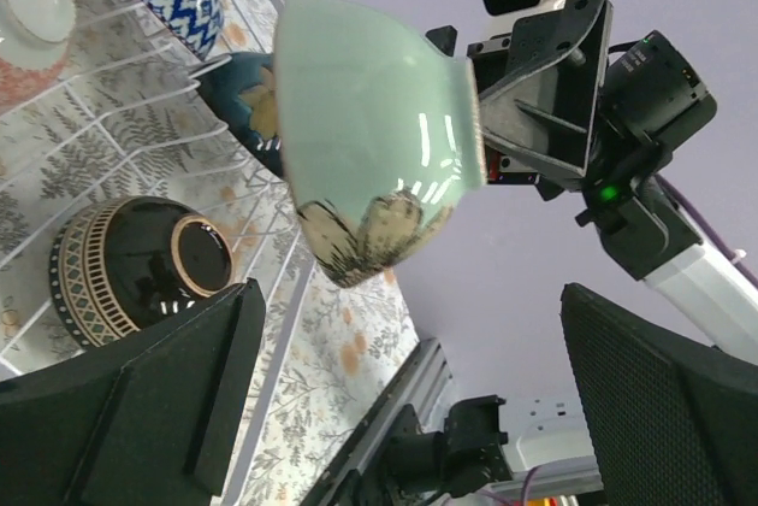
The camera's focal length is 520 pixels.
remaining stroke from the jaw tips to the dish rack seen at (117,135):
225 millimetres
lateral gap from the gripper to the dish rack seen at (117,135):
Left: 229 millimetres
